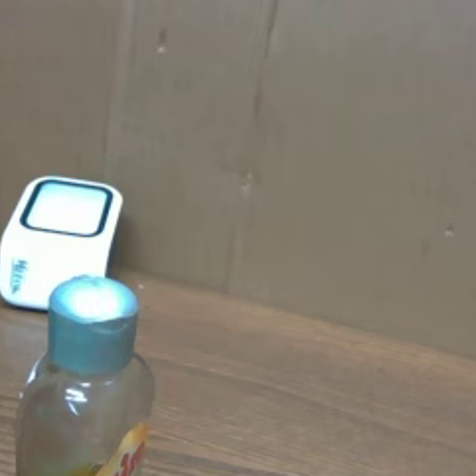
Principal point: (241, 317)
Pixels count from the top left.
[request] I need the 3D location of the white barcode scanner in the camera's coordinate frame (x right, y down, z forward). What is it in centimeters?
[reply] -15.5, -7.5, 55.1
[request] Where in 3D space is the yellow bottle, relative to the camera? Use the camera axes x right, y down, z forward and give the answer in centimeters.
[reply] -5.2, 2.3, 22.3
